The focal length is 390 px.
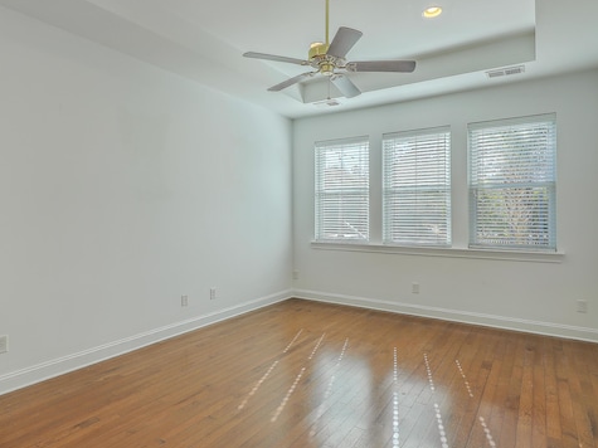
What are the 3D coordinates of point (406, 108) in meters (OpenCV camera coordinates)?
(1.40, -1.51, 5.08)

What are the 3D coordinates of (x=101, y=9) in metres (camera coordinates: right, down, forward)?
(-1.45, -1.58, 2.86)

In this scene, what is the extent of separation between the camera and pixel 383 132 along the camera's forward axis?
5256 mm

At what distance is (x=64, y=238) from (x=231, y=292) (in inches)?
86.3

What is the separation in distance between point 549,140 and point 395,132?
1747 mm

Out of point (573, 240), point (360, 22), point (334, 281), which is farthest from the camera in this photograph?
point (334, 281)

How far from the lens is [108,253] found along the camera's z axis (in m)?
3.60

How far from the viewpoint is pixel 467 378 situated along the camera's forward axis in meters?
3.13

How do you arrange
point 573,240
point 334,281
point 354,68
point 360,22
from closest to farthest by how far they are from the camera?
point 354,68, point 360,22, point 573,240, point 334,281

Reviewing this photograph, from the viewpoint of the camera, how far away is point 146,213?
395 cm

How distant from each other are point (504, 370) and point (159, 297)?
10.9 ft

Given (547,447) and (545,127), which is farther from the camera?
(545,127)

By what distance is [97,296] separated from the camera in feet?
11.5

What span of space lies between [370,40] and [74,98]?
8.96 ft

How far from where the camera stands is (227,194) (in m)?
4.94

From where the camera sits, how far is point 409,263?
508 centimetres

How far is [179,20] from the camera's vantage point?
3355 millimetres

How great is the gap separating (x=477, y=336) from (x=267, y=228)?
9.84 ft

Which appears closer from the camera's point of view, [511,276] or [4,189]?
[4,189]

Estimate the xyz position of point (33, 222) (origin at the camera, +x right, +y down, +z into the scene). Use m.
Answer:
(-2.07, -0.02, 3.05)

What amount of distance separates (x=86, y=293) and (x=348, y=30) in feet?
9.86

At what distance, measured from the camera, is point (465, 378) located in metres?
3.13

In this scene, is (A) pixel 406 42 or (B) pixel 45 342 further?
(A) pixel 406 42
